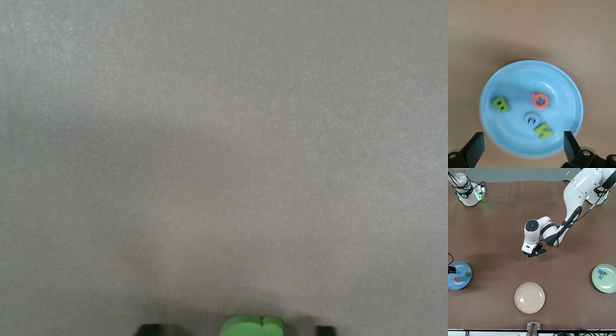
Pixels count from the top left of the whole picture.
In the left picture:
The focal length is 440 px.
the depth at the point at (415, 261), in mm? No need to be exact.
Answer:
approximately 151 millimeters
camera to the counter near (261, 93) distance pls
Give it in mm. No need to be exact.
Answer:
approximately 153 millimeters
How far off is the point at (389, 208) from whoever took this picture, in mm? No need to be exact.
Answer:
approximately 151 millimeters
distance from camera to the point at (66, 38), in mm? No need to be exact.
Answer:
approximately 156 millimeters
Camera-to-point at (153, 311) range, in mm? No need to be exact.
Answer:
approximately 157 millimeters
Compute the depth of the point at (413, 55) in camera coordinates. Give it in mm. No need to be exact.
Answer:
approximately 149 millimeters
